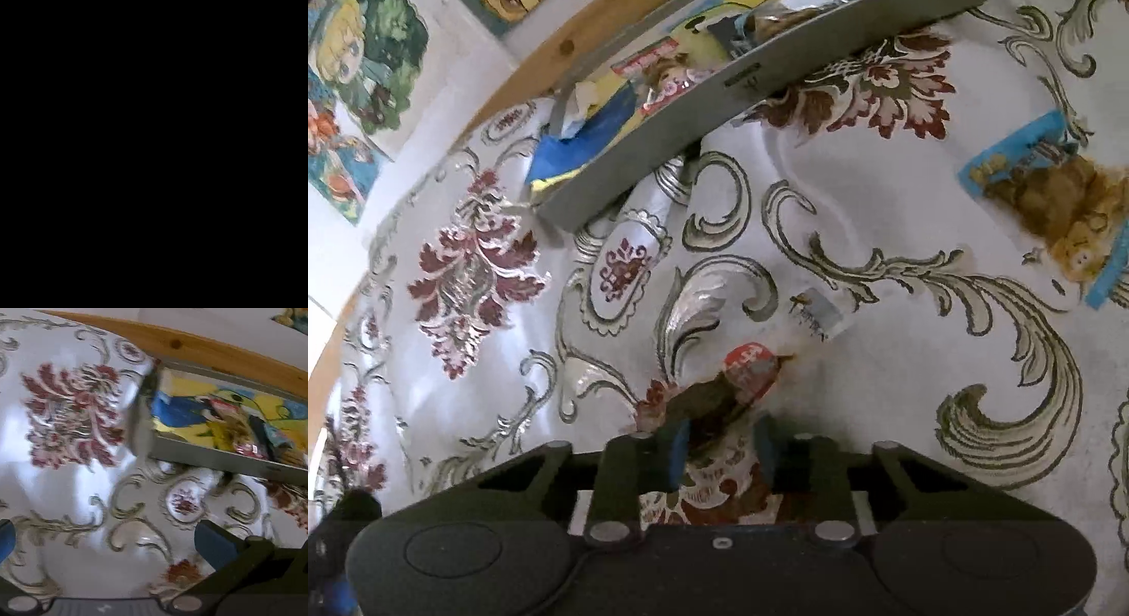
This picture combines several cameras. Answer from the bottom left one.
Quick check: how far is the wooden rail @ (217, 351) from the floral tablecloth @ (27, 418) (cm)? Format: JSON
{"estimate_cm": 40.4}

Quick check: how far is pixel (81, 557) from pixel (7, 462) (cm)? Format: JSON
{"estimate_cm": 11.6}

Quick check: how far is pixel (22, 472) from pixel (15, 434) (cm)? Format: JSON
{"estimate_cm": 4.5}

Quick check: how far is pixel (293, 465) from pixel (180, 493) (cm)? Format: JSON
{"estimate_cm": 16.9}

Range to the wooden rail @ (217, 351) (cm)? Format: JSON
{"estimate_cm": 52.9}

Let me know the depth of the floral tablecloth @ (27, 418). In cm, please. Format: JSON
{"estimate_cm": 28.8}

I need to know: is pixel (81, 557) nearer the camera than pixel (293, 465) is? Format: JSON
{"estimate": true}

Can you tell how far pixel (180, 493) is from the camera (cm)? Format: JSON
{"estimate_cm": 33.3}

